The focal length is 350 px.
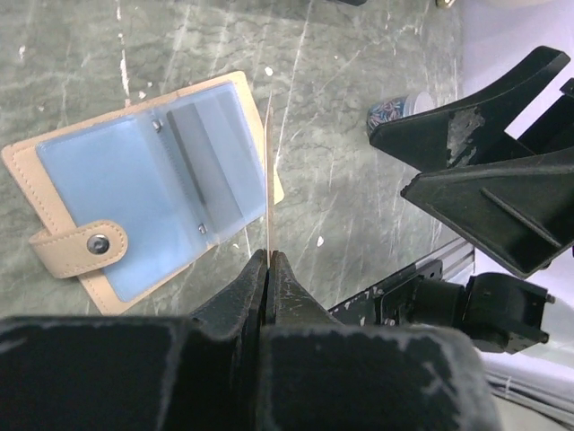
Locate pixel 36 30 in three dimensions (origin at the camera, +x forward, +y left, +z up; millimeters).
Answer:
(170, 122, 91)

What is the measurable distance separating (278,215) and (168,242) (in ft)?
0.340

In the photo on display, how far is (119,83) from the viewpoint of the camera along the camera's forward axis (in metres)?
0.199

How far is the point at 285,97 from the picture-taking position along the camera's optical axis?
0.297 metres

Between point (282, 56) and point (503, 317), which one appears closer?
point (282, 56)

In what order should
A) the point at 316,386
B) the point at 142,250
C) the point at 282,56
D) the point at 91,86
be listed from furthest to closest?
the point at 282,56, the point at 142,250, the point at 91,86, the point at 316,386

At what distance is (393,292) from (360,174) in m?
0.159

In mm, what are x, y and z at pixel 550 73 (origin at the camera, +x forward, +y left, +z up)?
(207, -157, 86)

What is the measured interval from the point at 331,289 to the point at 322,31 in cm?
25.0

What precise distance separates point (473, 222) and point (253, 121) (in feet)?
0.553

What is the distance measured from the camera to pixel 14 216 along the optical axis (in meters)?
0.167

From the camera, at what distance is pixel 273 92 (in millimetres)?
286

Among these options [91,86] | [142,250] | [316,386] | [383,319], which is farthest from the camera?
[383,319]

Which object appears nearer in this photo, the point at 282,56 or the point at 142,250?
the point at 142,250

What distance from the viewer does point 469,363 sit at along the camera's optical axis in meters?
0.032

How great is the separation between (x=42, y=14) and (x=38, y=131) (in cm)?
5.7

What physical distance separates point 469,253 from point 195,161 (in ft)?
2.073

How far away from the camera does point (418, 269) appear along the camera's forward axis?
19.93 inches

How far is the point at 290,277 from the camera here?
0.116 meters

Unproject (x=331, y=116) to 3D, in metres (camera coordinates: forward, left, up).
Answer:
(0.344, -0.044, 0.099)

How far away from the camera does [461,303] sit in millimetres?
434

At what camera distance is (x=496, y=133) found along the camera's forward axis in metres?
0.225

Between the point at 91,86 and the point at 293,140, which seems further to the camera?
the point at 293,140
